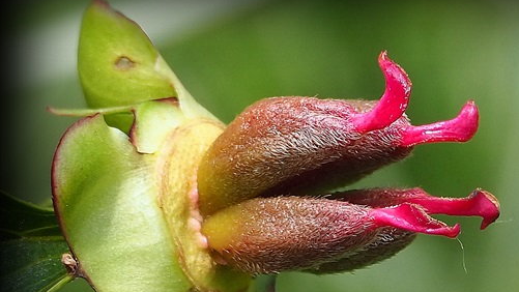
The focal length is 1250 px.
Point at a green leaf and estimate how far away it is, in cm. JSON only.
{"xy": [120, 227], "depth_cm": 14.6}
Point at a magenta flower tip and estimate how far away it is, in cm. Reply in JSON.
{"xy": [412, 220], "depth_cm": 14.2}
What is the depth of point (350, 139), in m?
0.147
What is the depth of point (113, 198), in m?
0.147
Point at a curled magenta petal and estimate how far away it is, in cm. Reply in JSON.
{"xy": [387, 99], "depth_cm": 14.3}
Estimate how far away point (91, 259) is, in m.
0.144
